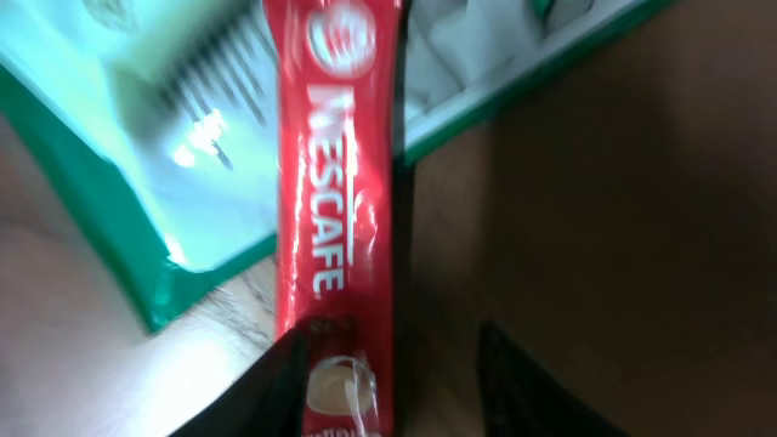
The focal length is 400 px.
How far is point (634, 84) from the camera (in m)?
0.118
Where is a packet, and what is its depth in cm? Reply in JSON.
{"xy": [333, 34], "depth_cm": 8.6}
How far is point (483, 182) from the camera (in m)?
0.114
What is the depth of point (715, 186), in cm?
11.9
